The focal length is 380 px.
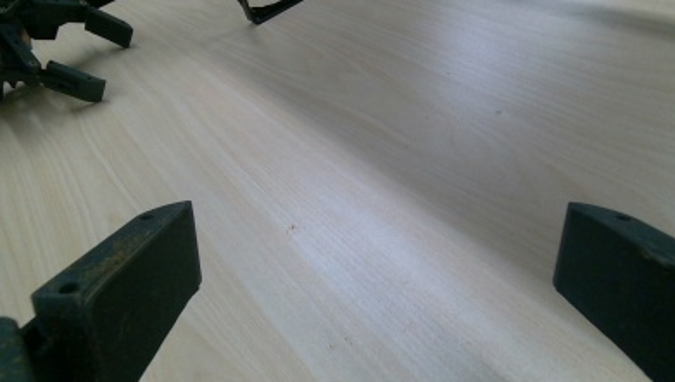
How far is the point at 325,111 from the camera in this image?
9.34 inches

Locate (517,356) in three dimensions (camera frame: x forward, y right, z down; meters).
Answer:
(0.130, 0.063, 0.058)

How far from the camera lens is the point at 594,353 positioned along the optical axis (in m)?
0.13

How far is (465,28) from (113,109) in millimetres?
273

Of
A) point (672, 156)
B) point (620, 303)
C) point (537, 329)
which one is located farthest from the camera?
point (672, 156)

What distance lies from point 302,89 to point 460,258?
16.0 centimetres

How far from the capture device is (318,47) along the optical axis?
0.953ft

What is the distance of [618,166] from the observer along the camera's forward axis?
170mm

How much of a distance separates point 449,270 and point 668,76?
0.554ft

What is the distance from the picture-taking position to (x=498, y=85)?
22.1cm

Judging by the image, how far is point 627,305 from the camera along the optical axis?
74 mm

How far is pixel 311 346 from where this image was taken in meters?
0.14

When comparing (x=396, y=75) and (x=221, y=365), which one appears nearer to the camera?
(x=221, y=365)

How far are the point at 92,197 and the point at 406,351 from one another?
0.20 m

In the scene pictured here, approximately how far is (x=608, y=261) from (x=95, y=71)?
0.40m

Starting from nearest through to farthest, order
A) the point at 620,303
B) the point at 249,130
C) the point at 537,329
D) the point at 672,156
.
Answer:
the point at 620,303 < the point at 537,329 < the point at 672,156 < the point at 249,130

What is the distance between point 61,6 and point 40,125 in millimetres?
109

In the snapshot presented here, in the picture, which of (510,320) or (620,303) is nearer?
(620,303)

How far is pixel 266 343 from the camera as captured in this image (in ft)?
0.49

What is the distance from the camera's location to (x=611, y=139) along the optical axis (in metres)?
0.18

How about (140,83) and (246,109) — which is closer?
(246,109)

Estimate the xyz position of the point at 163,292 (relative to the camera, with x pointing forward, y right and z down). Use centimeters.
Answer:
(7.7, -3.6, 2.1)

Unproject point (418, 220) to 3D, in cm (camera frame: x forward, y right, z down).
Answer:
(17.3, 3.7, 1.3)
